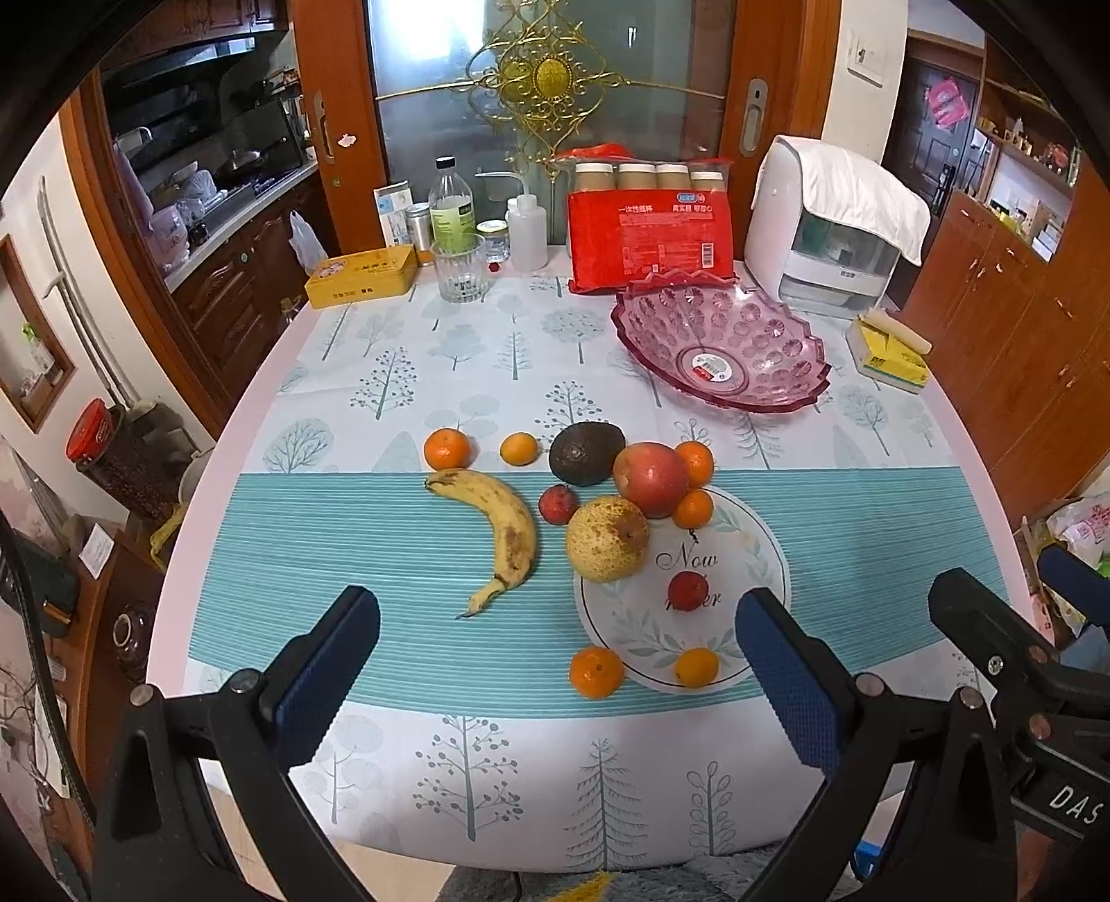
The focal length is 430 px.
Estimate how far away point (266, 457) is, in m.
0.43
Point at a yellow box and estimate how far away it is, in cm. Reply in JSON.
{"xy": [387, 270], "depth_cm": 58.2}
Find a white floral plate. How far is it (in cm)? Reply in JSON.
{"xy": [737, 552], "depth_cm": 36.5}
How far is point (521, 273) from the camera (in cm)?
64.4
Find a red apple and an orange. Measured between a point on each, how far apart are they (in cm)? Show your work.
Red apple: pixel (649, 471), depth ≈ 34.6 cm
Orange: pixel (595, 671), depth ≈ 27.9 cm
Offset in the image plane ≈ 15.1 cm
Depth offset = 34.6 - 27.9 = 6.7 cm
Total distance = √(offset in the image plane² + depth offset²) = √(15.1² + 6.7²) = 16.5 cm
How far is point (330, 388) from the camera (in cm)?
49.2
